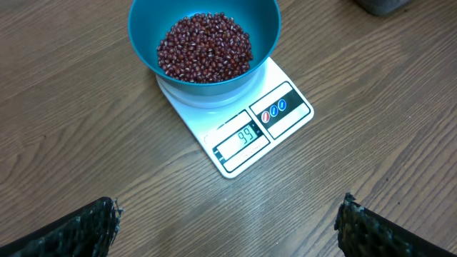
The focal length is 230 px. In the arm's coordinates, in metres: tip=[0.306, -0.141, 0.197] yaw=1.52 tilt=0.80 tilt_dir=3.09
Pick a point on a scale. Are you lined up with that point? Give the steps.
Scale: pixel (240, 121)
Spot straight below the gripper: (226, 211)
Error right in the image: about 0.015 m
Error up in the image: about 0.111 m
Image right, in the arm's axes = (cos(yaw), sin(yaw)) = (cos(1.52), sin(1.52)) = (0.051, 0.999)
Image up, in the arm's axes = (-sin(yaw), cos(yaw)) = (-0.999, 0.051)
Move = error right * image right + error up * image up = 0.015 * (0.051, 0.999) + 0.111 * (-0.999, 0.051) = (-0.110, 0.021) m
New position = tip + move = (0.306, -0.141) + (-0.110, 0.021) = (0.196, -0.120) m
Distance to move = sqrt((-0.110)^2 + 0.021^2) = 0.112 m
Lined up (within 0.02 m)? 0.112 >= 0.02, so no
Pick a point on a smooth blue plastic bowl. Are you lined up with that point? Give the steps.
Smooth blue plastic bowl: pixel (255, 13)
Spot straight below the gripper: (226, 211)
Error right in the image: about 0.034 m
Error up in the image: about 0.242 m
Image right, in the arm's axes = (cos(yaw), sin(yaw)) = (cos(1.52), sin(1.52)) = (0.051, 0.999)
Image up, in the arm's axes = (-sin(yaw), cos(yaw)) = (-0.999, 0.051)
Move = error right * image right + error up * image up = 0.034 * (0.051, 0.999) + 0.242 * (-0.999, 0.051) = (-0.240, 0.046) m
New position = tip + move = (0.306, -0.141) + (-0.240, 0.046) = (0.066, -0.095) m
Distance to move = sqrt((-0.240)^2 + 0.046^2) = 0.244 m
Lined up (within 0.02 m)? 0.244 >= 0.02, so no
